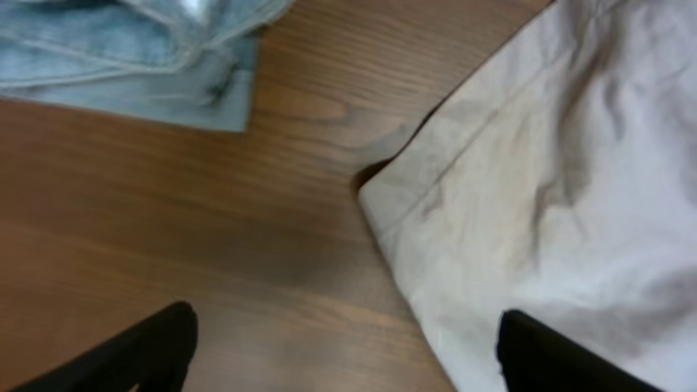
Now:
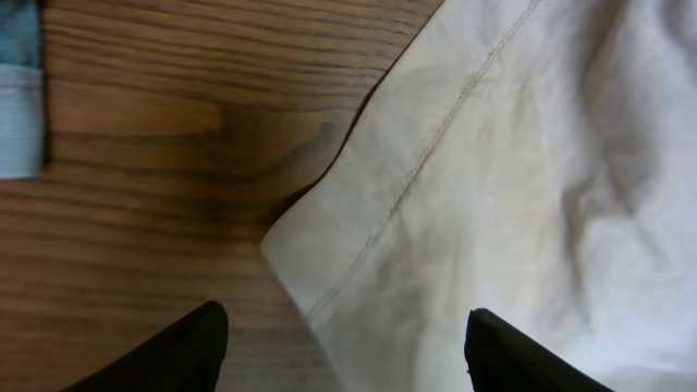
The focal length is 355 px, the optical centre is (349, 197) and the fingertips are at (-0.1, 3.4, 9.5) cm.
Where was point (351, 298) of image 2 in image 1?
[406, 226]
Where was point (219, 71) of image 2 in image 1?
[348, 85]
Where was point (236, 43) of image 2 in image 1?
[360, 70]
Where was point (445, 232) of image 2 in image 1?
[464, 199]
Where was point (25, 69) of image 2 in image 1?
[248, 72]
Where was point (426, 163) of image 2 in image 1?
[459, 158]
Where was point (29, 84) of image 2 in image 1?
[248, 80]
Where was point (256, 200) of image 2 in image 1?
[357, 163]
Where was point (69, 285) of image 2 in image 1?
[242, 196]
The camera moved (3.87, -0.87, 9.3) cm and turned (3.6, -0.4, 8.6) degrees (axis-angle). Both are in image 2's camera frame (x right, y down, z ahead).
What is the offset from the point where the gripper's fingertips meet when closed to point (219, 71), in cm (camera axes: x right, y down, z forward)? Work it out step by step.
Same point in image 1: (348, 85)
Lens distortion: small
Without the rotation = (348, 85) rotated by (-3.6, 0.4, -8.6) degrees = (336, 110)
Shift in x = 336 - 219 = 117 px
Pixels from centre = 336 - 349 = -13 px
Depth = (focal length * move right - pixels from centre * move ahead) / shift = (355 * 3.87 - (-13) * 9.3) / 117 = (1373.85 - (-120.9)) / 117 = 1494.75 / 117 = 12.8 cm
Right of the camera = (x - centre x) * depth / focal length = (219 - 349) * 12.8 / 355 = -4.7 cm
Down from the camera = (y - centre y) * depth / focal length = (71 - 197) * 12.8 / 355 = -4.5 cm
Offset = (right, down, depth) - fingertips = (-4.7, -4.5, 12.8) - (-0.1, 3.4, 9.5) = (-4.6, -7.9, 3.3) cm
Between the fingers? no
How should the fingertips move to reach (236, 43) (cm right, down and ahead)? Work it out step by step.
Same point in image 1: (360, 70)
Lens distortion: small
Without the rotation = (360, 70) rotated by (-3.6, 0.4, -8.6) degrees = (345, 94)
Shift in x = 345 - 236 = 109 px
Pixels from centre = 345 - 349 = -4 px
Depth = (focal length * move right - pixels from centre * move ahead) / shift = (355 * 3.87 - (-4) * 9.3) / 109 = (1373.85 - (-37.2)) / 109 = 1411.05 / 109 = 12.9 cm
Right of the camera = (x - centre x) * depth / focal length = (236 - 349) * 12.9 / 355 = -4.1 cm
Down from the camera = (y - centre y) * depth / focal length = (43 - 197) * 12.9 / 355 = -5.6 cm
Offset = (right, down, depth) - fingertips = (-4.1, -5.6, 12.9) - (-0.1, 3.4, 9.5) = (-4.0, -9.0, 3.4) cm
Between the fingers? no
